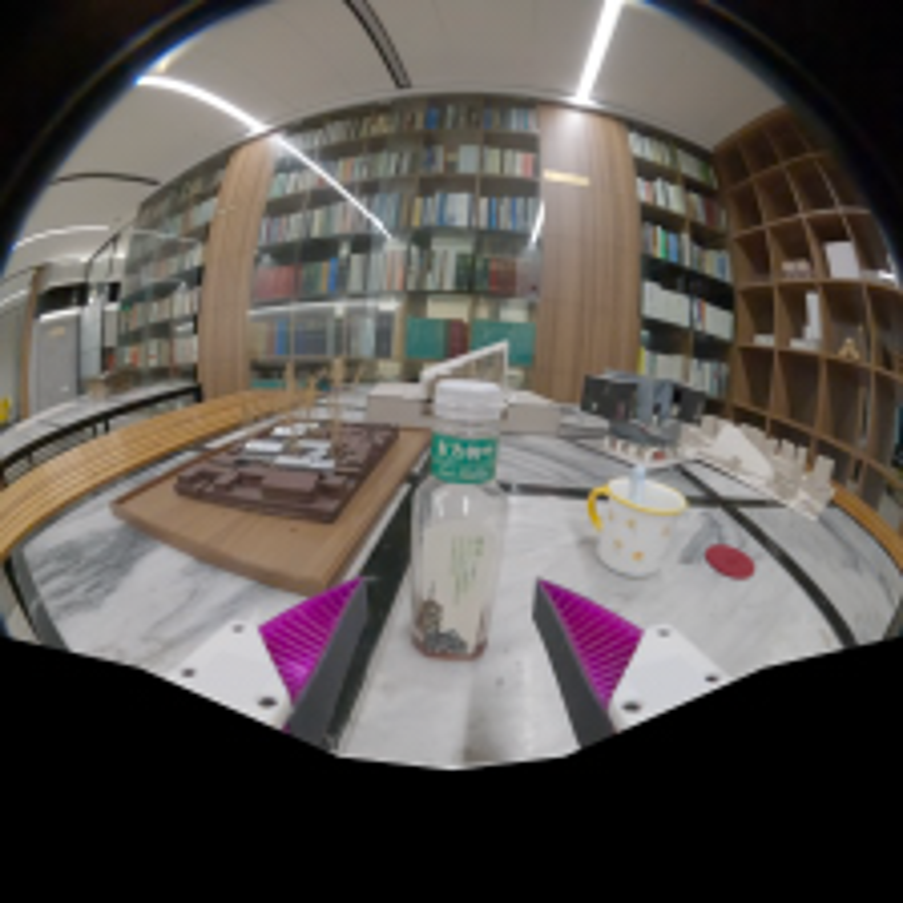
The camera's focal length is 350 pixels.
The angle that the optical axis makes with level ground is 17 degrees.
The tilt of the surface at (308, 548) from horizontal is 1 degree.
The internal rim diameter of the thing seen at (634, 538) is 8.4 cm.
